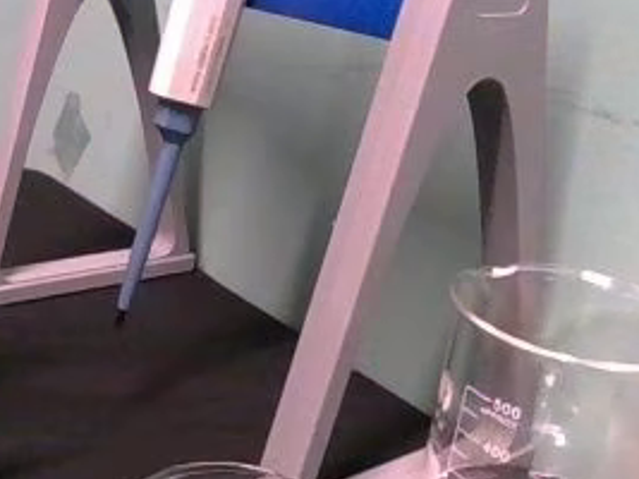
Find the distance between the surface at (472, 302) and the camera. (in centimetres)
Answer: roughly 38.3cm
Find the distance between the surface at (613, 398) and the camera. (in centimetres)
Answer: roughly 33.1cm
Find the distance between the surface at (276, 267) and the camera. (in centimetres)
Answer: roughly 60.6cm
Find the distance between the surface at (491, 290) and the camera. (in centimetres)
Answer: roughly 40.0cm
